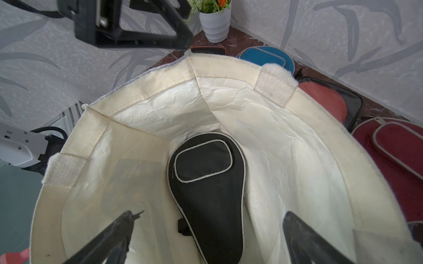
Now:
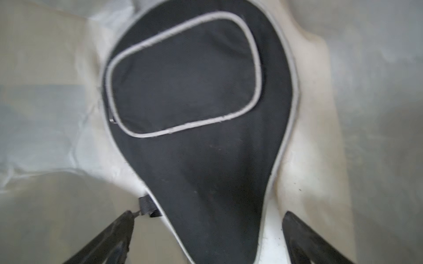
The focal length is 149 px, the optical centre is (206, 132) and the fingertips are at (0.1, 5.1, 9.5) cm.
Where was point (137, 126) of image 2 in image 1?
[184, 178]
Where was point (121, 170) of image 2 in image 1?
[170, 204]
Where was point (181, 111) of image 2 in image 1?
[203, 171]
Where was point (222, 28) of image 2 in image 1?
[218, 143]
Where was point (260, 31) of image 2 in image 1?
[230, 144]
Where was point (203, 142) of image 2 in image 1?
[212, 183]
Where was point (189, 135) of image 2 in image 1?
[206, 180]
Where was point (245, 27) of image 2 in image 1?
[225, 143]
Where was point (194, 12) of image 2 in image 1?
[208, 139]
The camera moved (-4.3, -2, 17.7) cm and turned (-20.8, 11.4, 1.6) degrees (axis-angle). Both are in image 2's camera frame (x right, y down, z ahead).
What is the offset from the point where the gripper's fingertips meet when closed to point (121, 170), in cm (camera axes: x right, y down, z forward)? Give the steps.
Match in image 1: (170, 204)
Lens distortion: small, but non-square pixels can throw off triangulation
Estimated depth ~ 20.1 cm
Right of the camera ~ -11.4 cm
Down from the camera ~ 4.7 cm
From the fingertips = (right, down, depth) - fingertips = (-11.4, 4.7, 20.1) - (0.1, 5.1, 9.5) = (-11.5, -0.4, 10.6) cm
Between the fingers? no
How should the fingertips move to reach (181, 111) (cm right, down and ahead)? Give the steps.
Match in image 1: (203, 171)
Lens distortion: small
Without the rotation = (203, 171) rotated by (20.8, -11.4, -1.6) degrees = (173, 117)
Parallax in x = 173 - 181 = -8 px, too small to triangulate
Estimated depth ~ 15.2 cm
Right of the camera ~ -2.5 cm
Down from the camera ~ -2.0 cm
From the fingertips = (right, down, depth) - fingertips = (-2.5, -2.0, 15.2) - (0.1, 5.1, 9.5) = (-2.6, -7.1, 5.7) cm
Between the fingers? no
